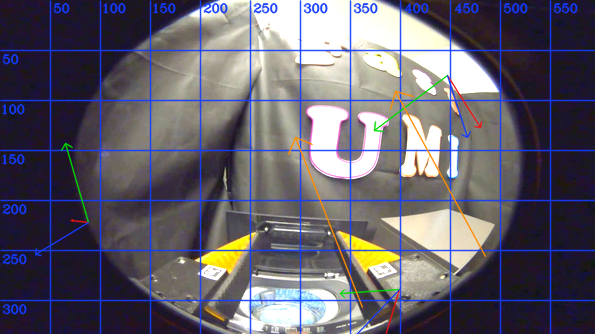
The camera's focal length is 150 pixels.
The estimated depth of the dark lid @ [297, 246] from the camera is 33.2 cm.
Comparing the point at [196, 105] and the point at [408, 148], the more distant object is the point at [408, 148].
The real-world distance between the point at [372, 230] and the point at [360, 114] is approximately 57.6 cm.
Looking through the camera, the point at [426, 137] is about 53.0 cm away.
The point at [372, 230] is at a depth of 60.2 cm.
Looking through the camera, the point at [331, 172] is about 57.0 cm away.
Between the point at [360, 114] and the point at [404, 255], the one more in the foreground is the point at [404, 255].
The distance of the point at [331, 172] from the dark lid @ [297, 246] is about 33.8 cm.
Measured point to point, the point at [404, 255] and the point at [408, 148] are 50.3 cm apart.
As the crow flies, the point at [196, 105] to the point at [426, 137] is 89.2 cm.
